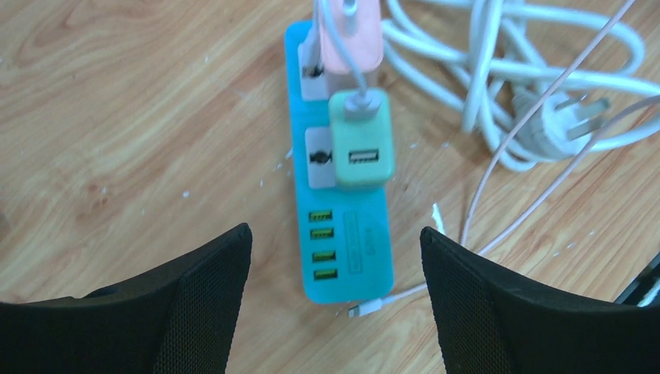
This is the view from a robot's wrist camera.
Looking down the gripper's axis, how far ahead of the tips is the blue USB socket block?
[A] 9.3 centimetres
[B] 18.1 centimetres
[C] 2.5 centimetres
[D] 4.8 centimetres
C
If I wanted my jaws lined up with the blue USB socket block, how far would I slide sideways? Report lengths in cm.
0.4 centimetres to the right.
